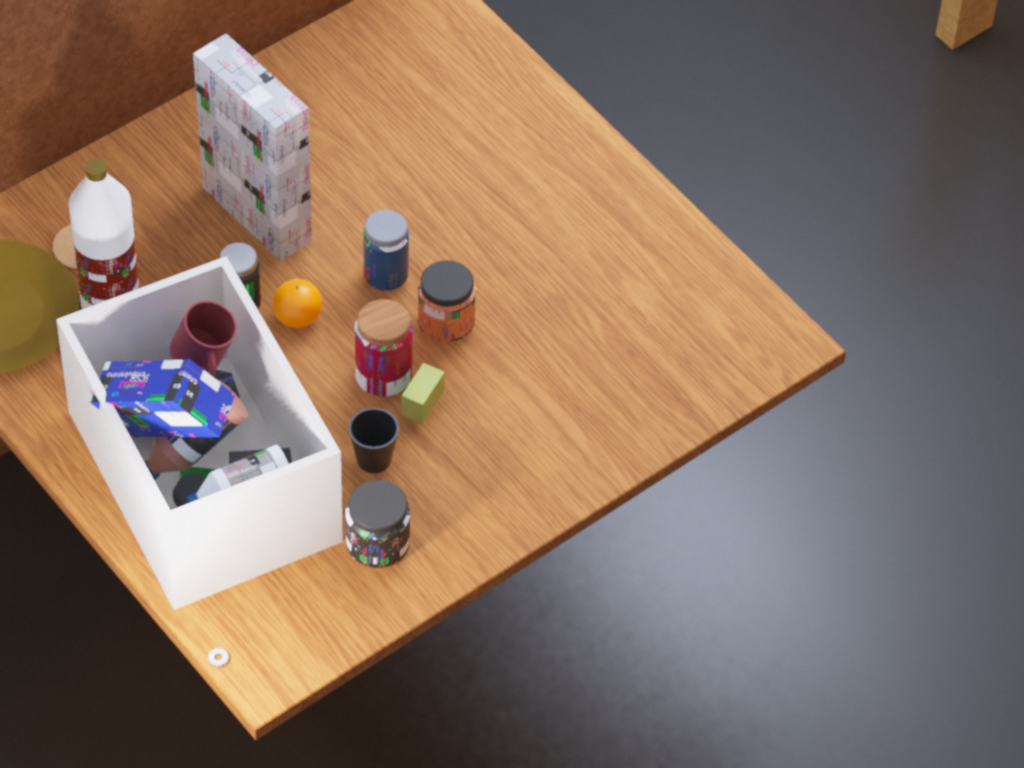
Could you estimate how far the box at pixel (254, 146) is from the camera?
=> 4.9 metres
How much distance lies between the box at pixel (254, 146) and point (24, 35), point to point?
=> 0.4 metres
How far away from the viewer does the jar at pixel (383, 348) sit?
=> 4.8 metres
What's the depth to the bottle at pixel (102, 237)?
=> 4.8 metres
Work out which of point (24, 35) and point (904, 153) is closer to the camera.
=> Point (24, 35)
